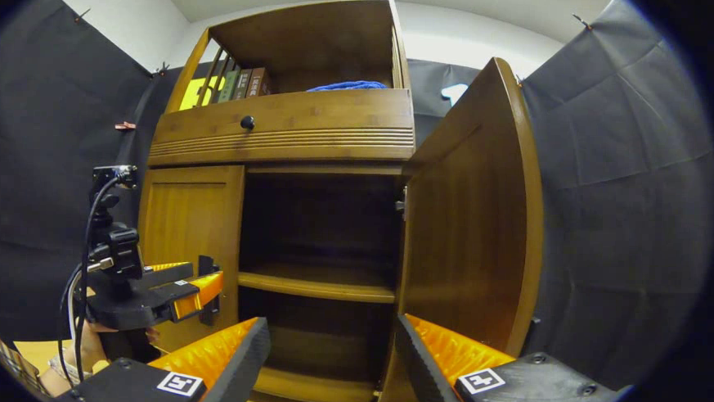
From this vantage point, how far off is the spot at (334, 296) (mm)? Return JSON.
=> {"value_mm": 388}
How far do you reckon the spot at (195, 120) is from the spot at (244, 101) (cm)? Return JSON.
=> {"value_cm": 11.7}
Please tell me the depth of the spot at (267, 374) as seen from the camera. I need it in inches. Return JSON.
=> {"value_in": 18.2}
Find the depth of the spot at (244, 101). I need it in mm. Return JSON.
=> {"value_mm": 446}
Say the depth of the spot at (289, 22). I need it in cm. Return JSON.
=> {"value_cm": 57.9}
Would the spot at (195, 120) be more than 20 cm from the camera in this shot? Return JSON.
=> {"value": true}
